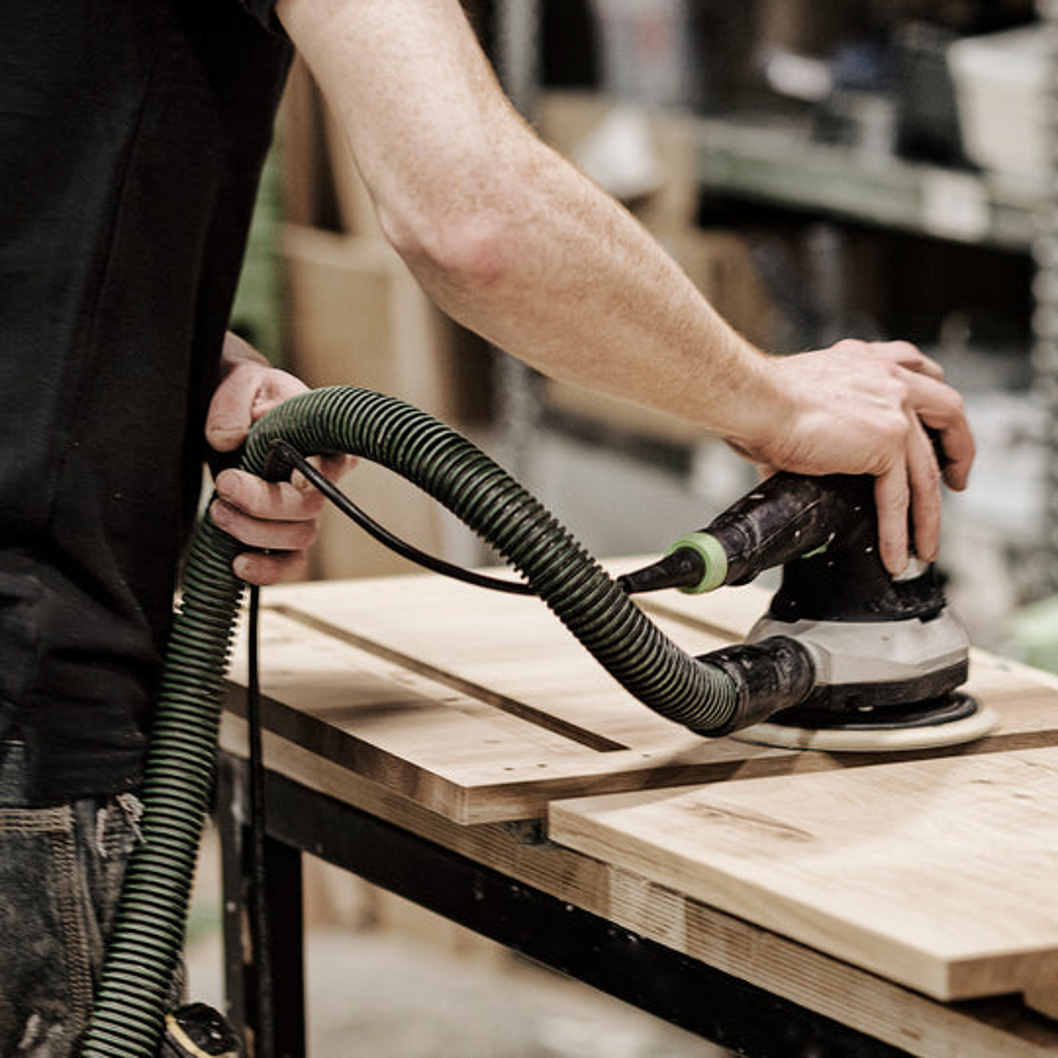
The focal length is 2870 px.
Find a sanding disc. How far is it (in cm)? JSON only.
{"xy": [872, 735], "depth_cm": 163.0}
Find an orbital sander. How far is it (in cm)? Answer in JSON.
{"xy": [835, 618], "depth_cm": 166.6}
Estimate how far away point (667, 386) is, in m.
1.544
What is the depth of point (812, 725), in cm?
164.4
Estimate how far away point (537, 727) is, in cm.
166.5
